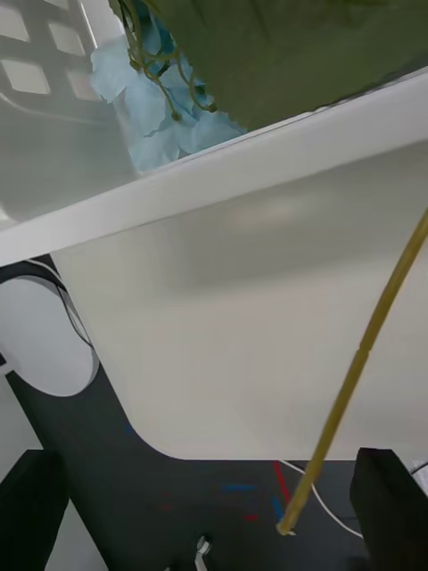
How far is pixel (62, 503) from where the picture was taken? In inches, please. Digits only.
4.1
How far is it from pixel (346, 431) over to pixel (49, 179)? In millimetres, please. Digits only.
263
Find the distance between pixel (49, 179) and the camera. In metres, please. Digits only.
0.177
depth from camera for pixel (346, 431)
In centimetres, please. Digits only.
26.5
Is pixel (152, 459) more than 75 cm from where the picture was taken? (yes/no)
yes
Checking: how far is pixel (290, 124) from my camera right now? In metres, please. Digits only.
0.095
